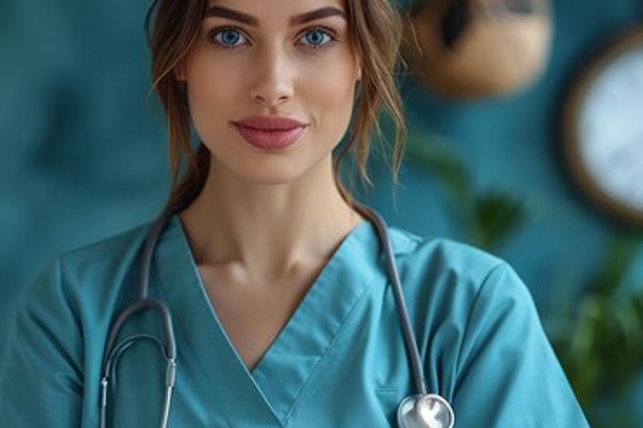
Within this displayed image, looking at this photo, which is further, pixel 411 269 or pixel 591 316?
pixel 591 316

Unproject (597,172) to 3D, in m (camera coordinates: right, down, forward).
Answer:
(0.64, -0.10, 3.30)

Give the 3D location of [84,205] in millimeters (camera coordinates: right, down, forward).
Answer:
(-572, -21, 3367)

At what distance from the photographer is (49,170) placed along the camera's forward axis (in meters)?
3.36

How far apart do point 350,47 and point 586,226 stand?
2.03 metres

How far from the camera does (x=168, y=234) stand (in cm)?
155

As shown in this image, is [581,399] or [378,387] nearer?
[378,387]

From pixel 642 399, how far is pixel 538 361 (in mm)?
1986

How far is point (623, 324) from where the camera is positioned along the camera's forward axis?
2.96 m

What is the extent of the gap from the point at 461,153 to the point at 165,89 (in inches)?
75.8

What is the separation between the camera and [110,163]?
3363 millimetres

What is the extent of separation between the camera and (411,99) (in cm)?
332

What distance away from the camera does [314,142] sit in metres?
1.41

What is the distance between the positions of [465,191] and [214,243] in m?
1.57

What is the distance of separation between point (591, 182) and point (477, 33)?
1.71 ft

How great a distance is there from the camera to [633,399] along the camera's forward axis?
3327 mm

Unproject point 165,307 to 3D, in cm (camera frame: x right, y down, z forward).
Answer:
(-16, 10, 146)

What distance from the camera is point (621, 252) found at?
10.8ft

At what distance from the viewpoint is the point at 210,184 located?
153 centimetres

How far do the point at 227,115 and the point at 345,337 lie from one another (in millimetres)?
263
